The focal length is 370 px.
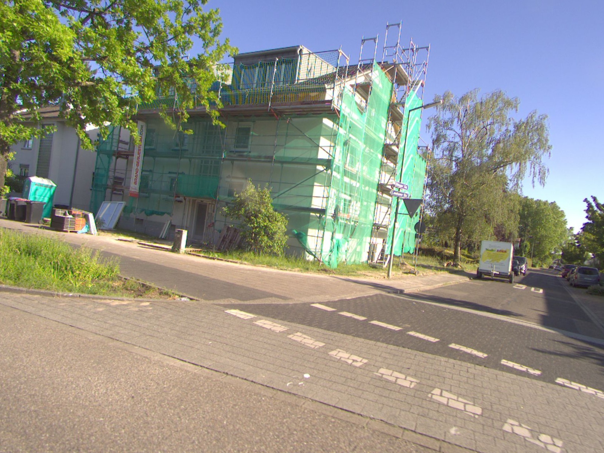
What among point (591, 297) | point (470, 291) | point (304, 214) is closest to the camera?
point (470, 291)

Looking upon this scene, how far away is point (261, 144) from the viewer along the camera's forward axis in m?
18.4

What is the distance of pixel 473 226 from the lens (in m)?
31.7

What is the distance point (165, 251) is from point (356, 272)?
7393 millimetres

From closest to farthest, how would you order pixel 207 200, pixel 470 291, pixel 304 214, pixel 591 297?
1. pixel 470 291
2. pixel 304 214
3. pixel 207 200
4. pixel 591 297

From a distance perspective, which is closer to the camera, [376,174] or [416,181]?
[376,174]

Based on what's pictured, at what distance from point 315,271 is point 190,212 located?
10.3 metres

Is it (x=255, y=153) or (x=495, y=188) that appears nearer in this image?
(x=255, y=153)

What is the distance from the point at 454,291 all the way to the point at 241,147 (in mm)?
11190

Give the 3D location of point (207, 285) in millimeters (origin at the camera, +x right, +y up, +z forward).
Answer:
(-2014, -1212, 8065)

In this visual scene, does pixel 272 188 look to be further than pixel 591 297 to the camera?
No

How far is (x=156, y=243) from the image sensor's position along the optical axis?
16209 mm

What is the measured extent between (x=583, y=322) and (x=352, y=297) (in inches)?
303

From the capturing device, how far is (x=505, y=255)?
22.3 m

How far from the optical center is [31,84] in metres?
8.50

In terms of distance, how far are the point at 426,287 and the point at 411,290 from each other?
203 centimetres

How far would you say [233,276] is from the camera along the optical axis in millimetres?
9798

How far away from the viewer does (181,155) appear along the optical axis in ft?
65.6

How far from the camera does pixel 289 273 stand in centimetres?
1180

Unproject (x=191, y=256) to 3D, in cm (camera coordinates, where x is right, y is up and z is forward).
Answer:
(-378, -99, 1315)

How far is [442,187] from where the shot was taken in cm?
3146

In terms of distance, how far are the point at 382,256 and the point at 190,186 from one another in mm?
11628

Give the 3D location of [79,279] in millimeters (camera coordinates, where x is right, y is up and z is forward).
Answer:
(-4249, -976, 7429)
